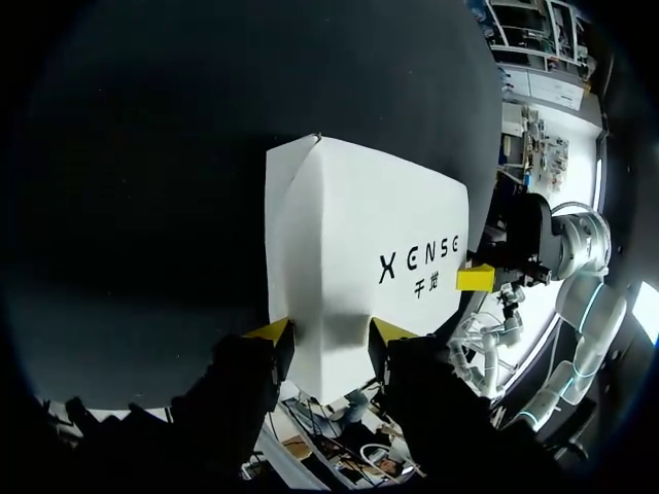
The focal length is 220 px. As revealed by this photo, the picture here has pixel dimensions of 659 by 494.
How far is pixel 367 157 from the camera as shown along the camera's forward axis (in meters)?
0.095

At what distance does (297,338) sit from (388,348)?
0.050m

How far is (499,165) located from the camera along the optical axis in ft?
9.796

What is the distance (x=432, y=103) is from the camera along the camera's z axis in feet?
0.623

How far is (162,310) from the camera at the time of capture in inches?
3.88

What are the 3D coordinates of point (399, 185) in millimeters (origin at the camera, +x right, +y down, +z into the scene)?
(36, -30, 111)

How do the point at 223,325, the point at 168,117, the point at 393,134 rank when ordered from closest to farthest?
the point at 168,117 → the point at 223,325 → the point at 393,134

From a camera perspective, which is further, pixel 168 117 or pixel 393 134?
pixel 393 134

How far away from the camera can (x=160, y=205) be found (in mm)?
84

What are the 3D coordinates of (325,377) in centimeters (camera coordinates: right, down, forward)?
(-0.3, 7.0, 9.7)

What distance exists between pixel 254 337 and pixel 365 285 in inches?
2.22

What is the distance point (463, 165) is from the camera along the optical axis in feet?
0.958

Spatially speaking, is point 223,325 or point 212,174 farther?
point 223,325

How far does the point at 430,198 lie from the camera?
0.136m

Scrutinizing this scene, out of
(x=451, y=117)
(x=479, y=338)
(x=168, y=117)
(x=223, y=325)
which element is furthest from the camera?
(x=479, y=338)

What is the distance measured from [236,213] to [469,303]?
1285 millimetres

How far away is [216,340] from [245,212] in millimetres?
95

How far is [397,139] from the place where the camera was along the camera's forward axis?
17.4cm

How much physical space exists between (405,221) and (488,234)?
3.791 ft

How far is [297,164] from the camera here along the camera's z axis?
0.087 meters

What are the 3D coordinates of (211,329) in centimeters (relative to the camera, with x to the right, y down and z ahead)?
(-8.3, 6.1, 12.5)

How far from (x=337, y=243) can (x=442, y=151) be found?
22.9 centimetres

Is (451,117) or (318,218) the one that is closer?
(318,218)
